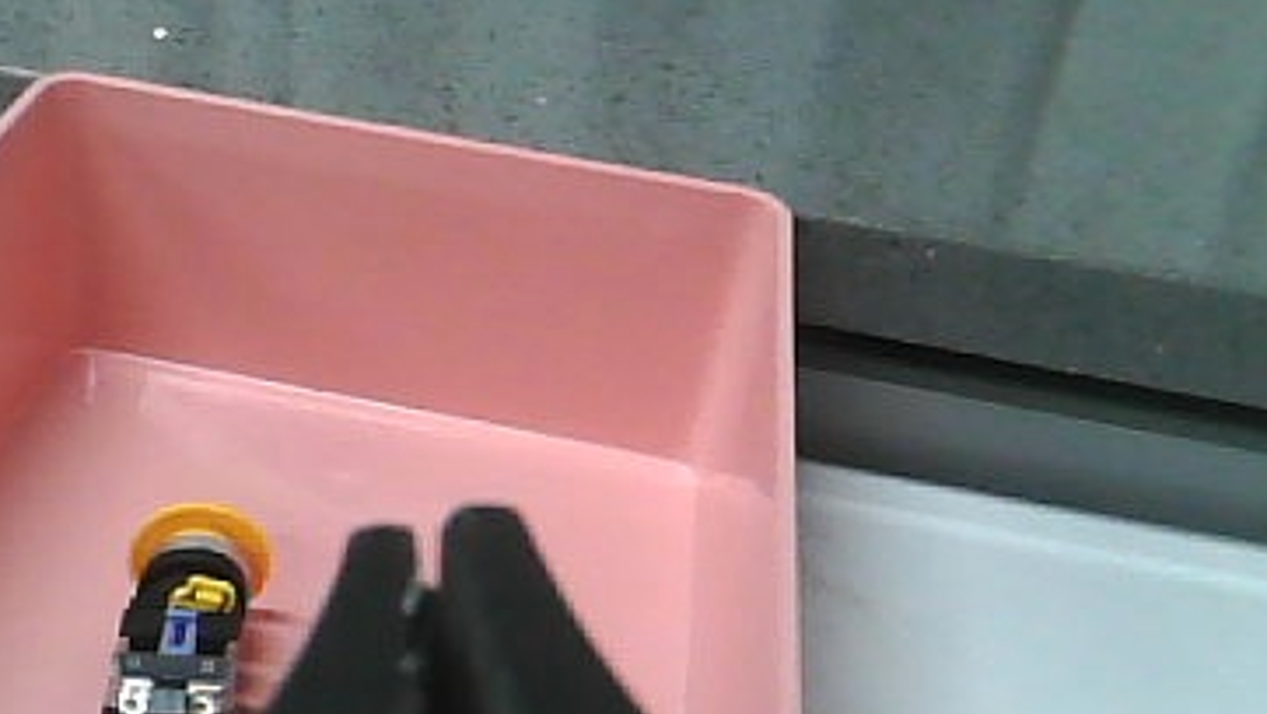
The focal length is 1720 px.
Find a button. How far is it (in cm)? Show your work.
Position in the image: (176, 638)
Edge pixels: (117, 650), (237, 674)
Span in the image = √((237 − 117)² + (674 − 650)²) = 122 px
Real span ≈ 3.0 cm
Distance = focal length × real span ÷ span in the image = 1720 × 3.0 ÷ 122 = 42.3 cm
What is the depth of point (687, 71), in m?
0.64
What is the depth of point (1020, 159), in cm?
59.6
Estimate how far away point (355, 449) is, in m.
0.56
